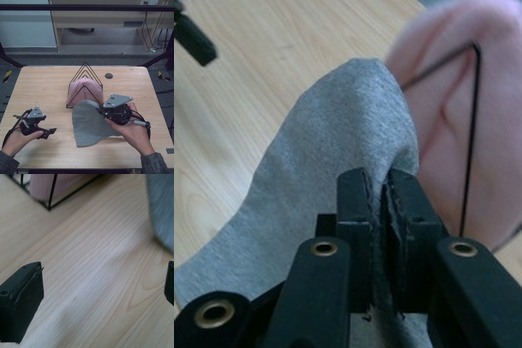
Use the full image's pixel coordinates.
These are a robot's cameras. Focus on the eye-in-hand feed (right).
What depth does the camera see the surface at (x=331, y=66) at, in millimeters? 437 millimeters
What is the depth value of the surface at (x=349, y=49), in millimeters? 465 millimeters
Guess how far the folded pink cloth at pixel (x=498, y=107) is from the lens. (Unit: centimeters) 19 centimeters
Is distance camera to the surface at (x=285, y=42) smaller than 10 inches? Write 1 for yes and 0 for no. 0
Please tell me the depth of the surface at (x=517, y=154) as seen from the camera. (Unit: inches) 8 inches
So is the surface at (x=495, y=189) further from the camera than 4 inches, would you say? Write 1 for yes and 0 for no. 1
